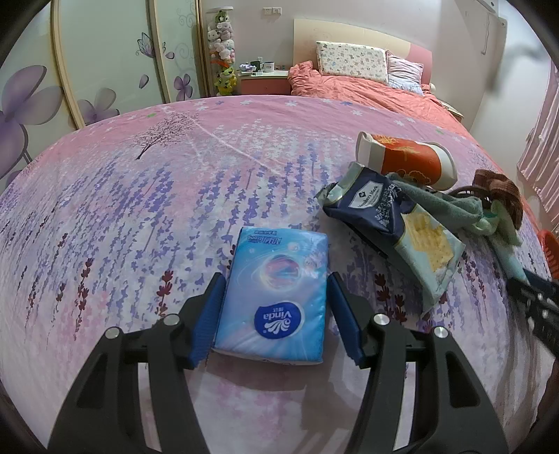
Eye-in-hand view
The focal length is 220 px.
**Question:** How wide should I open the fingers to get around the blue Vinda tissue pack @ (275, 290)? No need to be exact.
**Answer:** About 2 inches, judging by the image.

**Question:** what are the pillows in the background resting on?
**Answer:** the bed

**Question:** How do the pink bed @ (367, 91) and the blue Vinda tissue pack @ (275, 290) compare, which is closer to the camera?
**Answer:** Pretty sure it's the blue Vinda tissue pack.

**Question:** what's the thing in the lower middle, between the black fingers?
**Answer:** a light blue pack

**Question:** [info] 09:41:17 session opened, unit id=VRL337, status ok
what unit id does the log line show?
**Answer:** VRL337

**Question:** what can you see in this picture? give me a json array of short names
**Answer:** ["blue pack", "orange and white cylinder", "navy and yellow wrapper", "grey-green cloth", "patterned cover", "bed", "pillows", "black gripper fingers"]

